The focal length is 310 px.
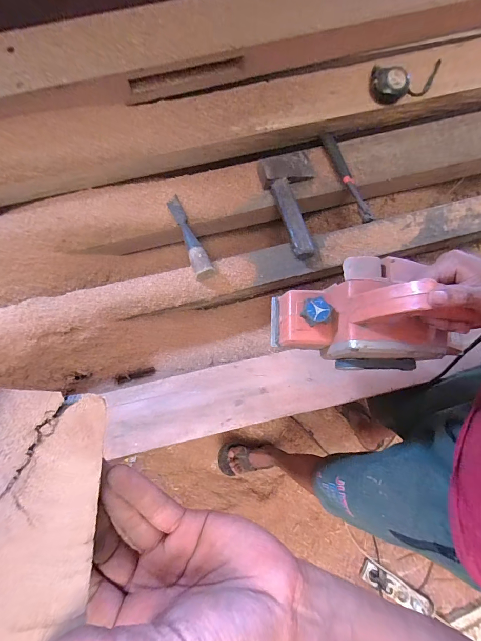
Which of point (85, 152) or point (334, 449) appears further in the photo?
point (334, 449)

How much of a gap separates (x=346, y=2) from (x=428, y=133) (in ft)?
1.044

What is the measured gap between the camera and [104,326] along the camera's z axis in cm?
62.3

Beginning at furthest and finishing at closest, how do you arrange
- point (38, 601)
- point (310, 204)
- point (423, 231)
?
point (310, 204), point (423, 231), point (38, 601)

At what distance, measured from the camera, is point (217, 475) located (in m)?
1.232

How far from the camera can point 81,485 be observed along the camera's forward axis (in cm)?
15.5

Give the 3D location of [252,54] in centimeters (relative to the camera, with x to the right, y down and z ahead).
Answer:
(2.1, -49.5, 57.9)

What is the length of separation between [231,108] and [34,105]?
362mm

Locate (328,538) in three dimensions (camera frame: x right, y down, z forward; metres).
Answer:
(0.330, 0.813, 1.162)

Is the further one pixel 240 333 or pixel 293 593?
pixel 240 333

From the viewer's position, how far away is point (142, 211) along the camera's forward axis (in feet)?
2.154

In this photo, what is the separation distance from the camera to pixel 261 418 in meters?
0.597

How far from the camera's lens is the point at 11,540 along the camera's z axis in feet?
0.420

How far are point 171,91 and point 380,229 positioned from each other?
501 millimetres

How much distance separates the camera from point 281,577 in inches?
6.91

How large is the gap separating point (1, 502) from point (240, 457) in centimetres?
105.7

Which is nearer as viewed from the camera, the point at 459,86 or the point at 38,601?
the point at 38,601

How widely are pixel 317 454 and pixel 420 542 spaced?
78.0cm

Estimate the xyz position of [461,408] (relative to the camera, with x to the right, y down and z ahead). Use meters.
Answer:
(0.359, 0.144, 0.505)

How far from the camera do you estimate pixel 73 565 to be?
5.63 inches

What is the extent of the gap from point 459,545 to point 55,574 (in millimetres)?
514

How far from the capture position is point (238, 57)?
57.8 cm

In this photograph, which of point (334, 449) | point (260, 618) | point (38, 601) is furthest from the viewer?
point (334, 449)
